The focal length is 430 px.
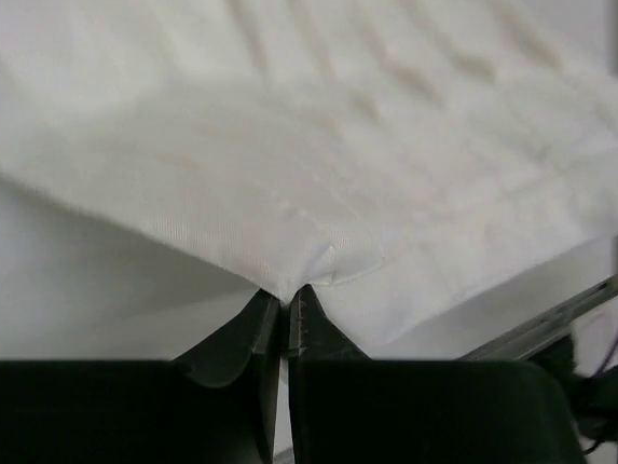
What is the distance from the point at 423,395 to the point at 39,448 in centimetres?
2.8

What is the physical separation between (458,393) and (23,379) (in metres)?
0.03

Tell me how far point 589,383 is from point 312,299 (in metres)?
0.49

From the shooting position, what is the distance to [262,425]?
0.277 feet

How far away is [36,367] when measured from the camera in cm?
3.3

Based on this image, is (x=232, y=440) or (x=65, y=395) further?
(x=232, y=440)

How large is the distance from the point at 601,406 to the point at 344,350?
0.50m

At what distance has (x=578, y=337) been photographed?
625 mm

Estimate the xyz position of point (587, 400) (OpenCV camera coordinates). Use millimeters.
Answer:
(304, 185, 457)

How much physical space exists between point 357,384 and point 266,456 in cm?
7.6

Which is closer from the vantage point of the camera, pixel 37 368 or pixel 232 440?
pixel 37 368

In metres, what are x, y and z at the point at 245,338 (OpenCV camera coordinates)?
(-0.014, 0.023, 0.092)

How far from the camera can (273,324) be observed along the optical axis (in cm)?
10.7

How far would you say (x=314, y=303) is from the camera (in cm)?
11.9

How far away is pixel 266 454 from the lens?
0.313 feet

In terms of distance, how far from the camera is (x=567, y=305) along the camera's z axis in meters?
0.62

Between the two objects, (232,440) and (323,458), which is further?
(232,440)

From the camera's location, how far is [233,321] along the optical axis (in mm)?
103

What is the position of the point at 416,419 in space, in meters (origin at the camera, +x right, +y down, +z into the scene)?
(0.008, 0.014, 0.031)

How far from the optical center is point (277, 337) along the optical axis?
114 millimetres
